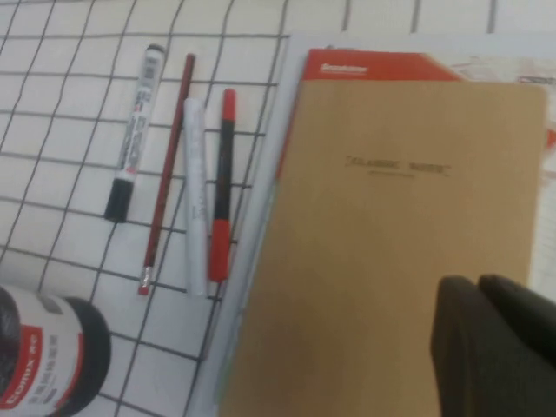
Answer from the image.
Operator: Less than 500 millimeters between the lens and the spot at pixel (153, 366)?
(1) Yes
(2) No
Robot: 1
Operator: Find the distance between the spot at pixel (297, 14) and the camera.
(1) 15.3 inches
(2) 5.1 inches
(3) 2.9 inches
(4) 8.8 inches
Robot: 1
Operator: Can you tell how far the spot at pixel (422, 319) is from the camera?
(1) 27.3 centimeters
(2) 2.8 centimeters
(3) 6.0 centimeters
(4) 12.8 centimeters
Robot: 1
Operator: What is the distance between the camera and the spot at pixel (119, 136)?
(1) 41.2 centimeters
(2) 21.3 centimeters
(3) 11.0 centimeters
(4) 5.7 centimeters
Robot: 1
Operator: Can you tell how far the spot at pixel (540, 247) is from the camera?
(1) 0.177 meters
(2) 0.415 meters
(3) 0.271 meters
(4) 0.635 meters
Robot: 3
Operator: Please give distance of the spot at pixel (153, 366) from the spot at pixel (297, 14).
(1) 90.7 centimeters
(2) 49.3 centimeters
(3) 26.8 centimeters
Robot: 3
